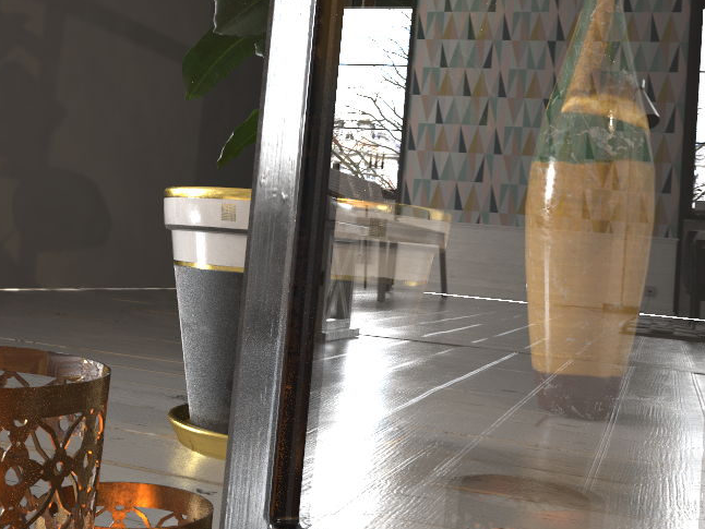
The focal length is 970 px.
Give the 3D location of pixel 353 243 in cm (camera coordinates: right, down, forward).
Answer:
(0, -1, 52)

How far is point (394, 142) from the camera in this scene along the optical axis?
49 cm

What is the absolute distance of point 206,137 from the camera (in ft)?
16.0

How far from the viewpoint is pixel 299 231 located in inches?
22.5

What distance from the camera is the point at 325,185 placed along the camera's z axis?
561mm

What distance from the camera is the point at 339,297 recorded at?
534 mm

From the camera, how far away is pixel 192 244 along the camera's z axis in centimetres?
109

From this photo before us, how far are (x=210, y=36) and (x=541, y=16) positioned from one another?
3.18 ft

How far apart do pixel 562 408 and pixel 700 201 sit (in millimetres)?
97

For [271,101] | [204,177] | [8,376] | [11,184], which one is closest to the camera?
[8,376]

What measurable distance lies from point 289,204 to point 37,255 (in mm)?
3327

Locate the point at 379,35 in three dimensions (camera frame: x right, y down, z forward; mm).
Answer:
(15, -124, 514)

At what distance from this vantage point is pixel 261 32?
1.04 metres

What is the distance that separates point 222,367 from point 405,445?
647 millimetres

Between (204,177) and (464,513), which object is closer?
(464,513)

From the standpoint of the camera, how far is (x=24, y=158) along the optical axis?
356 cm

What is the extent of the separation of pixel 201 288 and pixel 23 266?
2.75 metres

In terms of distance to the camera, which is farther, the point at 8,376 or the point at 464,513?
the point at 464,513

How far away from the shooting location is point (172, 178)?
4593 millimetres

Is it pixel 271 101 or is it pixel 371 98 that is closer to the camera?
pixel 371 98

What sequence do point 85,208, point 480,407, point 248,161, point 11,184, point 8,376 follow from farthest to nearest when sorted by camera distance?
point 248,161 → point 85,208 → point 11,184 → point 480,407 → point 8,376

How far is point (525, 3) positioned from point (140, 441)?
0.86m

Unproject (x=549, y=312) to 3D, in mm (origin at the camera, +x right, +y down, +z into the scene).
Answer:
(75, 18, 370)
